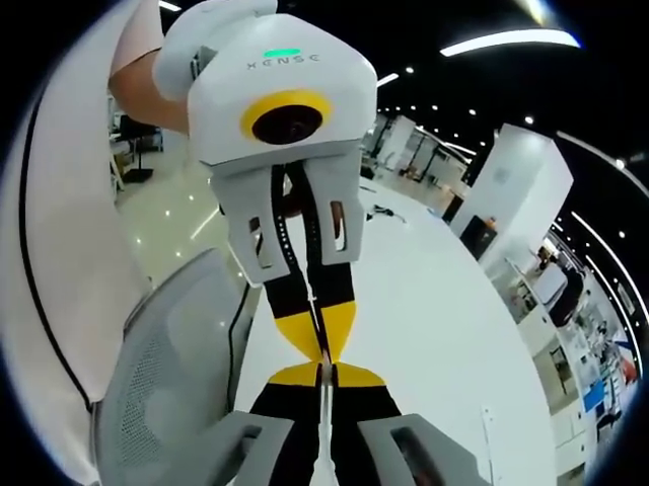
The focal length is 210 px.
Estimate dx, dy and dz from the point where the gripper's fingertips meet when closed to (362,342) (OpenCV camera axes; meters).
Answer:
(0.068, 0.122, 0.299)

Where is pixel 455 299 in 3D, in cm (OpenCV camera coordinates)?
(49.7, 15.1, 69.9)

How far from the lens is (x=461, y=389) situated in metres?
0.387

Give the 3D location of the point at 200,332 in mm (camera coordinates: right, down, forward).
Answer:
(-186, 109, 267)

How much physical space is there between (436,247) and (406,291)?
1.756 ft

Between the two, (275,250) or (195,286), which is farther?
(195,286)

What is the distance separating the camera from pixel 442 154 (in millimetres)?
4582

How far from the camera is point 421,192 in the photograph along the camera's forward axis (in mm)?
4837

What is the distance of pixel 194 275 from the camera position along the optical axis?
266mm

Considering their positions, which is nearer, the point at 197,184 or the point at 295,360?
the point at 295,360

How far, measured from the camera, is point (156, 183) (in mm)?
2458

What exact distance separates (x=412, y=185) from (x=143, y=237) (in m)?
5.642

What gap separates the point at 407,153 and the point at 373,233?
5386mm

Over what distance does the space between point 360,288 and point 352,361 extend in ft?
0.729

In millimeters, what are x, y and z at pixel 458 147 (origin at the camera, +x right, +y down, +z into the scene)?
(3483, -2938, 4223)

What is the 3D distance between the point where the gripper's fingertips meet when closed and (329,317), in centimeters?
2.2

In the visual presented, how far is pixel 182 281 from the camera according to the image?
0.799 feet

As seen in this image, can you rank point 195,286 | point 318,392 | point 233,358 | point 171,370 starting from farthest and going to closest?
point 233,358
point 195,286
point 171,370
point 318,392

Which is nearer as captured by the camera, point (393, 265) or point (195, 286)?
point (195, 286)

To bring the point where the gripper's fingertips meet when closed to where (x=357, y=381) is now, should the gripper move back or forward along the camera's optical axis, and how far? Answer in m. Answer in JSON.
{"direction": "back", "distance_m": 0.043}

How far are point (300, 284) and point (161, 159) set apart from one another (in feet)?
15.910

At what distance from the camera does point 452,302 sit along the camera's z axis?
673 millimetres

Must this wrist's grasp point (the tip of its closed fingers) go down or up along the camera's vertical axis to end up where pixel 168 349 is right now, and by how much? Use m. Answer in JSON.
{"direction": "down", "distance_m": 0.059}

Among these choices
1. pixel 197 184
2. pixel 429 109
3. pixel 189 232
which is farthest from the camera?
pixel 429 109

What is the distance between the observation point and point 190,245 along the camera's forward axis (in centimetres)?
191.0

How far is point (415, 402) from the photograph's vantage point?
34.0 centimetres

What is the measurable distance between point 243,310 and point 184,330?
0.157 m
